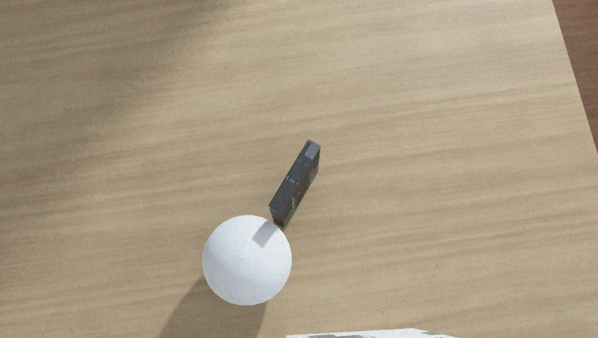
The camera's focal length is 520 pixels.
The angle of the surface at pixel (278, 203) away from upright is 90 deg.
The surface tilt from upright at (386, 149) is 90 deg.
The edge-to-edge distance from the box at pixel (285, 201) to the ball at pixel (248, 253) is 0.004 meters.
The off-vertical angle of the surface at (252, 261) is 78 deg.
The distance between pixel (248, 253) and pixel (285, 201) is 0.044 meters.
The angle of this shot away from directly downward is 15 deg.
